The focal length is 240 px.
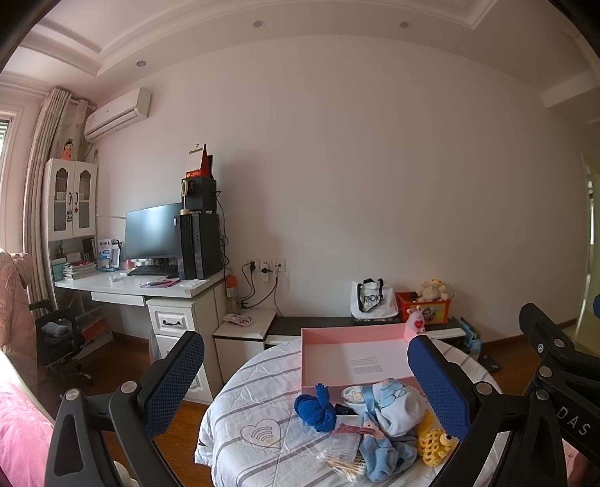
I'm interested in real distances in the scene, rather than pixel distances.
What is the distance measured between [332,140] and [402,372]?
1.55m

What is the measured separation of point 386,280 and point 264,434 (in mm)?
1524

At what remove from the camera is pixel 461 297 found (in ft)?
5.23

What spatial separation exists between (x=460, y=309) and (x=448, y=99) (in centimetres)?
172.7

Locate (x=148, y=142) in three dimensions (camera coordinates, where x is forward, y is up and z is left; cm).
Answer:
(169.1, 89.3, 128.7)

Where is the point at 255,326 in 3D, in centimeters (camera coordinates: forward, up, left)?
(135.8, -47.9, 25.9)

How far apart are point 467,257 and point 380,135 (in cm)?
112.0

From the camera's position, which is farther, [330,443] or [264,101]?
[264,101]

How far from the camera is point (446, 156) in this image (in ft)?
5.04

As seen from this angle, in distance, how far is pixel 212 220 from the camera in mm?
1499

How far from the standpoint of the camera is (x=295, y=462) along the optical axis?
20.1 cm

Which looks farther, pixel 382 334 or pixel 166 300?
pixel 166 300

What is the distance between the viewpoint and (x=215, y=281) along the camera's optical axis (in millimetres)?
1386

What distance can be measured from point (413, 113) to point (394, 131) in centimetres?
24.9

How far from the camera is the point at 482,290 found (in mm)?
1577

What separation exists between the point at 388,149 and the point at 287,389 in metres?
1.65

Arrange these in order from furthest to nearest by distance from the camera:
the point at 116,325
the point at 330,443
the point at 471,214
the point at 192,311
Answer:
1. the point at 116,325
2. the point at 471,214
3. the point at 192,311
4. the point at 330,443

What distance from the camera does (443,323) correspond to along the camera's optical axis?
1.33m

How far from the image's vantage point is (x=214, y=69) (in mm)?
1611

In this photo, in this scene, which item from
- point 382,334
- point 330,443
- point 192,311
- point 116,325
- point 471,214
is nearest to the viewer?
point 330,443

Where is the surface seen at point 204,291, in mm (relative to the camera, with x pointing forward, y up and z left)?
(1284, -260, 533)

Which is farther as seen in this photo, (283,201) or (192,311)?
(283,201)

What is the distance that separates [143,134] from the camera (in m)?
1.69
